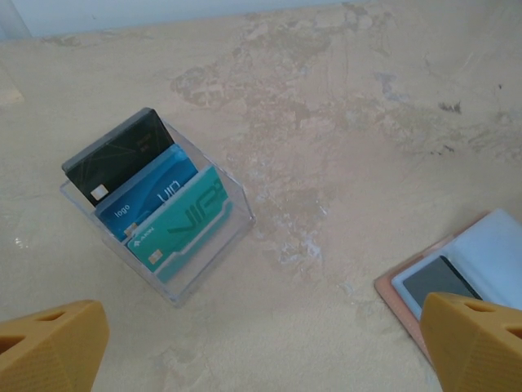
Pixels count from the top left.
the blue credit card near (157, 183) distance from the card holder near (196, 226) ... 0.049 m.
the teal card near (176, 226) longest dimension ... 0.093 m.
depth at the blue credit card near (157, 183) ... 0.261 m.
